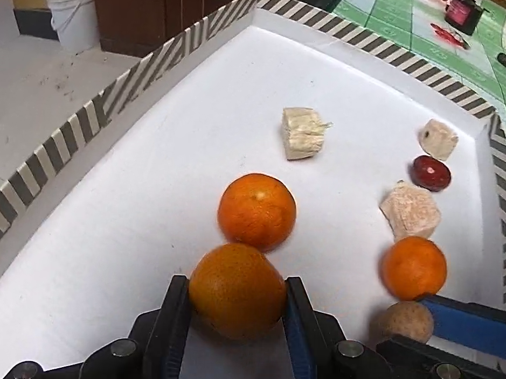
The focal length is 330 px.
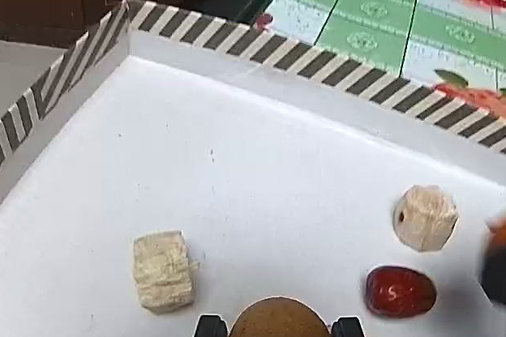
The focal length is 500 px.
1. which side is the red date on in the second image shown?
Right.
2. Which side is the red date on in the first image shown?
Right.
